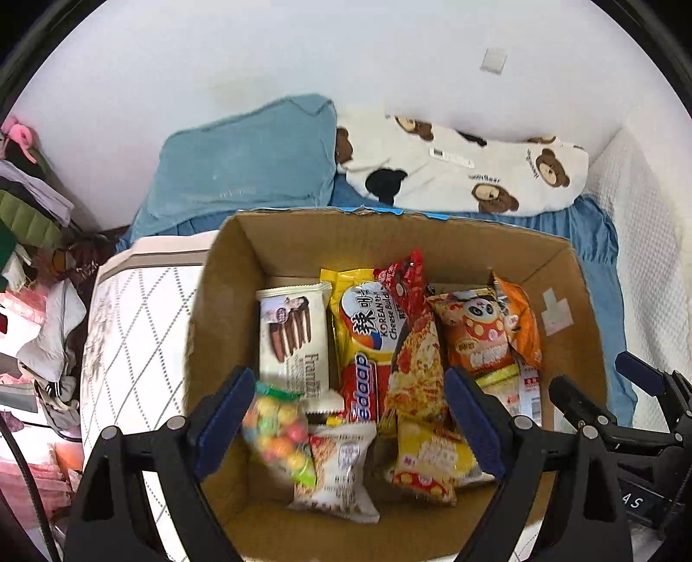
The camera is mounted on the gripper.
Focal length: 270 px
what is distance of pixel 301,205 to the camera
Report lengths in centimeters.

About 76.4 cm.

nearer the camera? pixel 443,224 or pixel 468,167

Pixel 443,224.

what is distance between pixel 407,135 and pixel 443,224
Report lengths in centimeters.

About 74.8 cm.

Is pixel 371,191 nearer to the camera than pixel 401,509, or the other way round?

Pixel 401,509.

Depth reading at pixel 407,135, in centimeters?

About 76.7 cm.

Pixel 468,167 from pixel 401,509, distance, in centimeters?

About 92.9 cm.

How far is pixel 355,204 from where the picture was taken, in centimeters?

About 76.9 cm.

